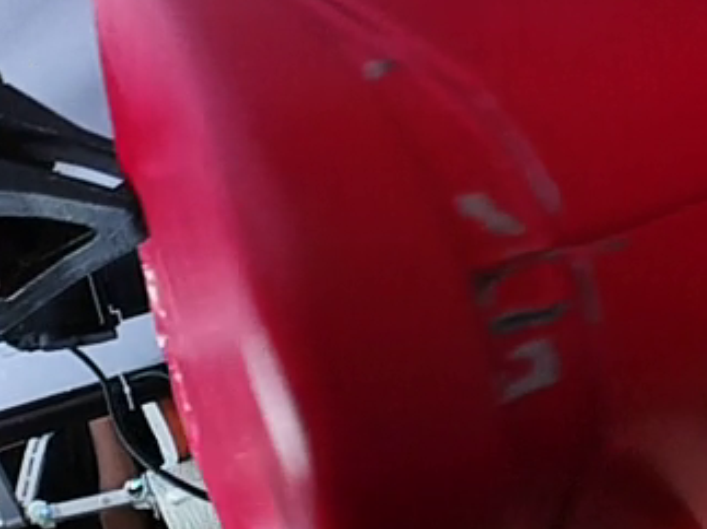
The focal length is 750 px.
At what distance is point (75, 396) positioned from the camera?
2.631 feet

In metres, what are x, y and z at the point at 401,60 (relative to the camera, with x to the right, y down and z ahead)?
(0.004, -0.018, 0.064)

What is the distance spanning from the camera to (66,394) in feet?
2.625

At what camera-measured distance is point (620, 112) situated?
6.0 centimetres

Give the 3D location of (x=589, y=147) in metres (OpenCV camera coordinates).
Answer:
(0.019, -0.009, 0.057)

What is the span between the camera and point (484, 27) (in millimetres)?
70

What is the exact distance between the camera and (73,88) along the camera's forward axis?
65.3cm

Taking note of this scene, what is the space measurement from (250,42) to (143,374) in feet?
2.641

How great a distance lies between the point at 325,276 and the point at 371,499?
0.054 feet

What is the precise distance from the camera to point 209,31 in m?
0.069

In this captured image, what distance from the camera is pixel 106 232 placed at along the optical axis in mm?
222

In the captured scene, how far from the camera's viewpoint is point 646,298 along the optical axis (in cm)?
5.6

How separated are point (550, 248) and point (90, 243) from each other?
200mm

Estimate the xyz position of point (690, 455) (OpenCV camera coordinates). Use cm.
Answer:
(3.3, 2.0, 6.9)

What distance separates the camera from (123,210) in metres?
0.215

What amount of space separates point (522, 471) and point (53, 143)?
21.0 centimetres
